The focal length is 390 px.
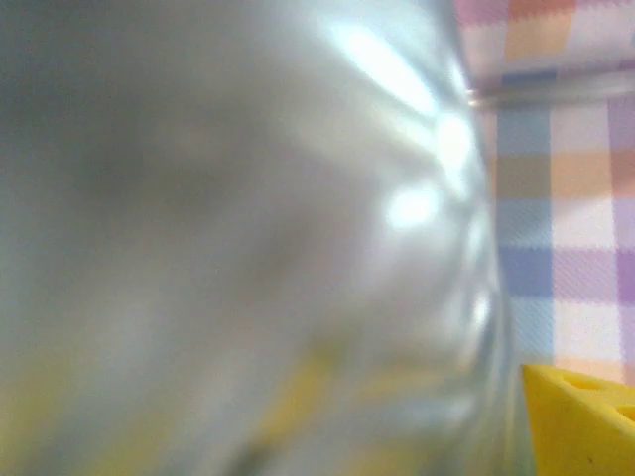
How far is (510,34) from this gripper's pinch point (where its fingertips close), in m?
0.712

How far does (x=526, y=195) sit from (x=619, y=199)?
5.35 inches

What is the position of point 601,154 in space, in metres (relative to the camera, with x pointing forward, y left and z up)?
(0.659, -0.496, 0.145)

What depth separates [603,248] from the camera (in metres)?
0.623

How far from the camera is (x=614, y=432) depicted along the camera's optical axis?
0.204 feet

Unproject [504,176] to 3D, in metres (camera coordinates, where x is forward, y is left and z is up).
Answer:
(0.715, -0.356, 0.117)

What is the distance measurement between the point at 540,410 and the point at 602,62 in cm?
78.9

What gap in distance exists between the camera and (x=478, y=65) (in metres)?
0.692

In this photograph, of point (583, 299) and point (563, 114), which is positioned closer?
point (583, 299)

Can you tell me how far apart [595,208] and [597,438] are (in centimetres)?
72.2

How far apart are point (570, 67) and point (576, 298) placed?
0.396 metres

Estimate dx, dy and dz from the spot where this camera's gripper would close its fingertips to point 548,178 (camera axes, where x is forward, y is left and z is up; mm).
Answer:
(591, -418, 142)

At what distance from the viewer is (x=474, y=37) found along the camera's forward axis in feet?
2.071

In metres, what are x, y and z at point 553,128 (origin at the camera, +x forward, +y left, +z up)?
(0.701, -0.439, 0.202)

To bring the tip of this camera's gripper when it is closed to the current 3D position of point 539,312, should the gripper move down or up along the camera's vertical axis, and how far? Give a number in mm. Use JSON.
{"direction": "down", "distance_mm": 86}

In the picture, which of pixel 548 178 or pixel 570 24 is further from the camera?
pixel 548 178

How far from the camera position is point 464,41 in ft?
2.110

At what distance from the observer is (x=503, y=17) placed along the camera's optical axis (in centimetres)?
58.8

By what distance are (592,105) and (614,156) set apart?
0.103m

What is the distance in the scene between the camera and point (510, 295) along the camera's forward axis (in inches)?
25.83

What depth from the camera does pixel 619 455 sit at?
0.200 ft

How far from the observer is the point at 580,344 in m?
0.601

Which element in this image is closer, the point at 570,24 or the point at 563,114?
the point at 570,24

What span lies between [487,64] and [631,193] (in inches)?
12.62
